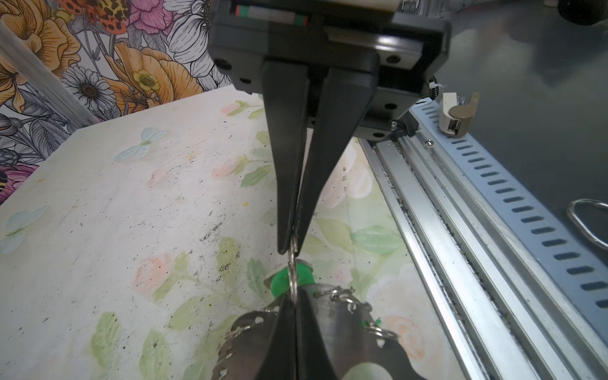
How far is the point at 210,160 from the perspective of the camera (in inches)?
14.33

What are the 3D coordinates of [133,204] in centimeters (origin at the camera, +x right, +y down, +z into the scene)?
(-25.7, 3.2, 33.7)

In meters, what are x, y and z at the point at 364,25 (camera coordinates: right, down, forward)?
(0.027, -0.059, 0.086)

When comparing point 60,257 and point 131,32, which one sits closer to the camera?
point 60,257

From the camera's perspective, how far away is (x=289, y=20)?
0.086m

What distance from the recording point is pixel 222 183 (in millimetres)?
321

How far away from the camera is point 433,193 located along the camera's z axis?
0.235 meters

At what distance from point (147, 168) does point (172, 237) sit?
0.617ft

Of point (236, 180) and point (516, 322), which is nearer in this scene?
point (516, 322)

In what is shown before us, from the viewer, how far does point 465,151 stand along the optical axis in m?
0.259

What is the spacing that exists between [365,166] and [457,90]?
20.7 cm

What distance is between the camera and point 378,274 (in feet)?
0.642

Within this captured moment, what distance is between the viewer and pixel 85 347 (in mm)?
214

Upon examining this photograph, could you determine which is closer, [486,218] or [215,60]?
[215,60]

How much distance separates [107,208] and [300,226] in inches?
15.69

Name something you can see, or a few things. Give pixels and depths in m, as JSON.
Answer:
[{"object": "aluminium rail", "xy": [427, 230], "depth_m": 0.212}]

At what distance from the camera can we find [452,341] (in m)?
0.158
